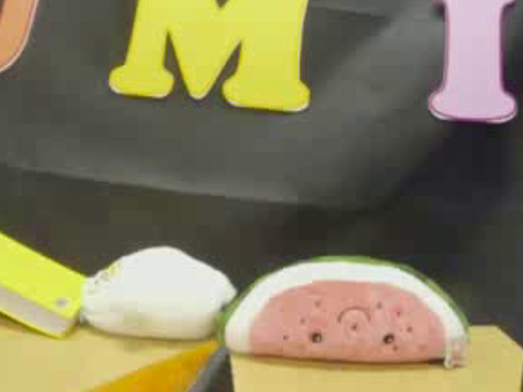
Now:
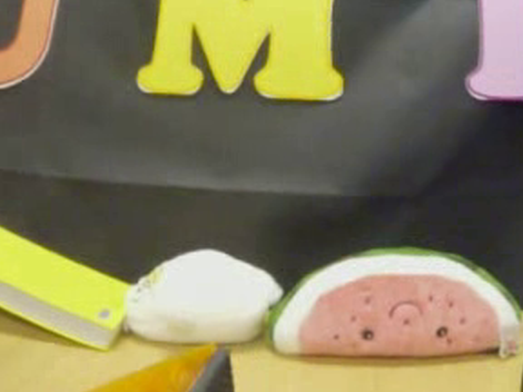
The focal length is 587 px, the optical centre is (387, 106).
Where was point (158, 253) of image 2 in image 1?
[117, 248]
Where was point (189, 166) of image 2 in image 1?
[153, 166]
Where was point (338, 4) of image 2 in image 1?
[310, 18]
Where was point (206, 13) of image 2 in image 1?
[181, 19]
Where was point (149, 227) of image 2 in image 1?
[110, 223]
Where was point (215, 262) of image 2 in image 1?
[172, 259]
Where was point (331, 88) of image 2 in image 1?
[297, 99]
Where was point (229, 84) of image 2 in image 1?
[199, 90]
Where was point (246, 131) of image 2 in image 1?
[211, 136]
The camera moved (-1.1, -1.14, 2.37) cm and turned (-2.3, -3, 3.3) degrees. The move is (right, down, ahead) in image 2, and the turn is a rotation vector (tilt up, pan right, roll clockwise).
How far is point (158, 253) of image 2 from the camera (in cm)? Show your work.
Same point in image 1: (117, 248)
Lens distortion: too large to triangulate
Estimated depth ≈ 88.8 cm
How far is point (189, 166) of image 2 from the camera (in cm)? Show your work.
Same point in image 1: (153, 166)
Lens distortion: too large to triangulate
Estimated depth ≈ 91.9 cm
